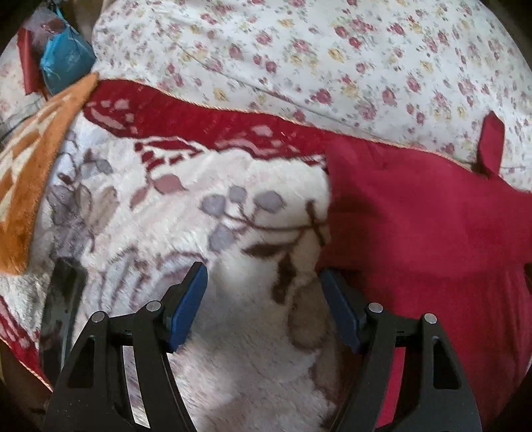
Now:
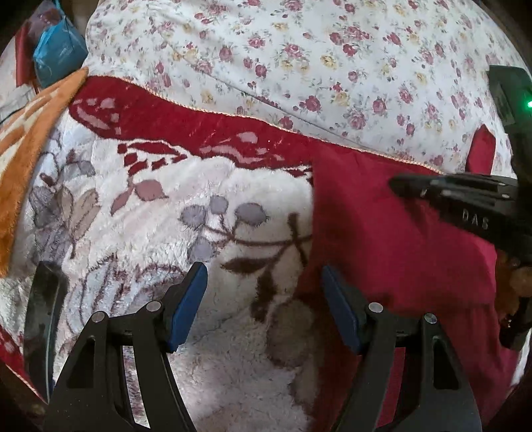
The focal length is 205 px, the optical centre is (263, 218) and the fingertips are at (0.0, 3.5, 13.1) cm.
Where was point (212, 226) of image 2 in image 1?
[232, 214]
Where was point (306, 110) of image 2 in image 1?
[317, 103]
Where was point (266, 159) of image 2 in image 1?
[282, 151]
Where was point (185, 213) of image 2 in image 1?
[205, 203]
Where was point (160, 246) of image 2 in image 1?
[182, 235]
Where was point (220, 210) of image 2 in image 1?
[239, 199]
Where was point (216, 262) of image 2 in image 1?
[236, 248]
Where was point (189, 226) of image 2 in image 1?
[209, 215]
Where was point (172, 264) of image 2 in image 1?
[194, 251]
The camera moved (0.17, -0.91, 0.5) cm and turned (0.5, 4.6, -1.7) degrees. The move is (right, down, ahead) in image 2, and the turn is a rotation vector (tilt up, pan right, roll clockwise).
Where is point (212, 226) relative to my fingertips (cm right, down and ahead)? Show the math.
In image 1: (232, 214)
Lens distortion: small
With the camera's turn undone = (232, 214) rotated by (-0.5, -4.6, 1.7) degrees = (215, 215)
Disparity in y = 215 - 226 = -11 px
Pixels from centre = 215 - 218 = -3 px
Depth = (focal length * move down - pixels from centre * move ahead) / disparity = (205 * (-0.91) - (-3) * 0.5) / (-11) = (-186.55 - (-1.5)) / (-11) = -185.05 / (-11) = 16.8 cm
Right of the camera = (x - centre x) * depth / focal length = (212 - 263) * 16.8 / 205 = -4.2 cm
Down from the camera = (y - centre y) * depth / focal length = (226 - 218) * 16.8 / 205 = 0.7 cm
Offset = (right, down, depth) - fingertips = (-4.2, 0.7, 16.8) - (0.0, 3.5, 13.1) = (-4.2, -2.8, 3.7) cm
If I closed now, would that point be between the fingertips? no
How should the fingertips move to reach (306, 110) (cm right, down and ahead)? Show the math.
In image 1: (317, 103)
Lens distortion: too large to triangulate
Depth ~ 28.5 cm
Right of the camera ~ 6.7 cm
Down from the camera ~ -16.9 cm
Offset = (right, down, depth) - fingertips = (6.7, -16.9, 28.5) - (0.0, 3.5, 13.1) = (6.7, -20.4, 15.4) cm
If I closed now, would that point be between the fingertips? no
